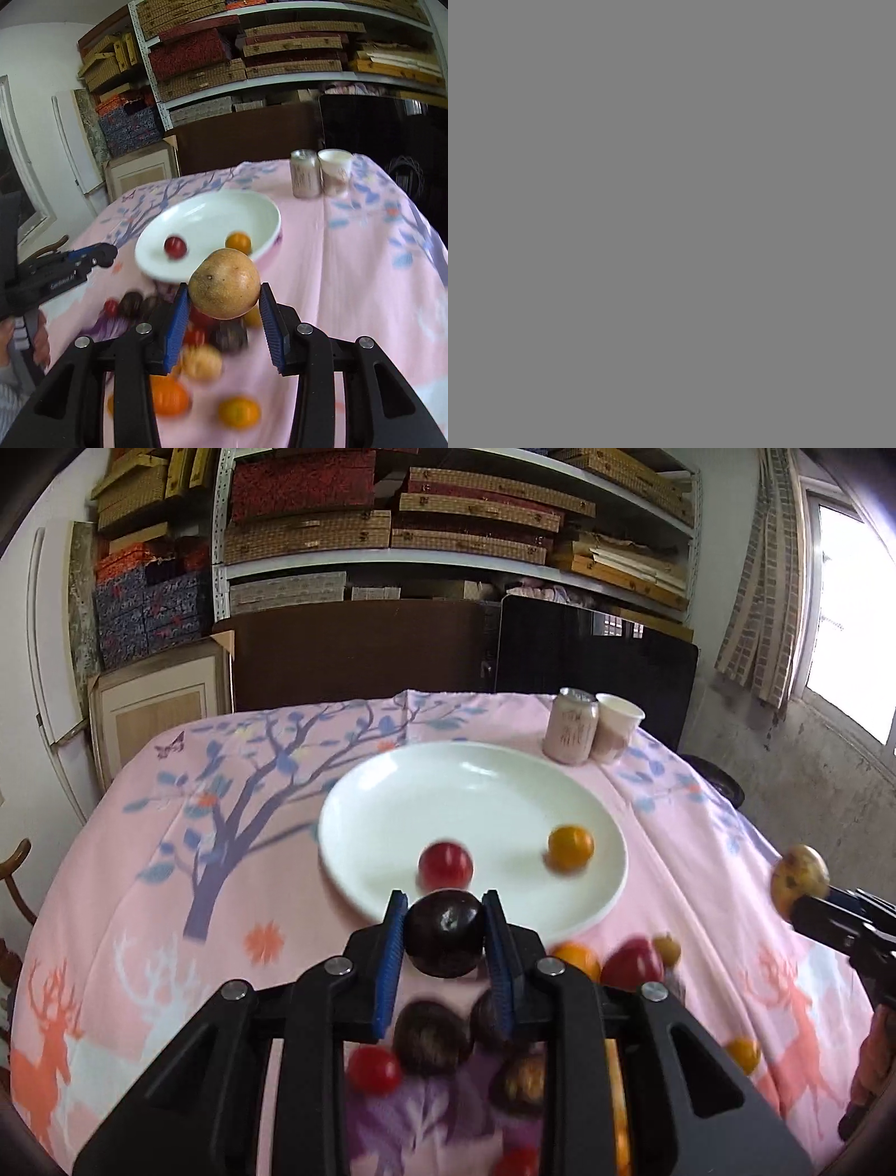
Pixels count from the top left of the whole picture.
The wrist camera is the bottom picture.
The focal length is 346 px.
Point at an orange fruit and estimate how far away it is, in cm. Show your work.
Pixel: (570, 847)
Edge pixels: (564, 875), (575, 825)
Size in the image = √((575 - 564)² + (875 - 825)²) = 51 px
Actual size ≈ 4.1 cm
Distance = focal length · actual size / size in the image = 346 · 4.1 / 51 = 27.8 cm
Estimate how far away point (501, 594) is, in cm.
108.5
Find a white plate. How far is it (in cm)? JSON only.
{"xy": [393, 807], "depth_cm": 32.2}
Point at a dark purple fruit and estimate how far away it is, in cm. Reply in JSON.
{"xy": [445, 940], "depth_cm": 10.6}
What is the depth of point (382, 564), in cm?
95.1
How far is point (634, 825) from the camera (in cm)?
34.1
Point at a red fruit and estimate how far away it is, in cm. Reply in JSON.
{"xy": [445, 864], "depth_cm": 23.1}
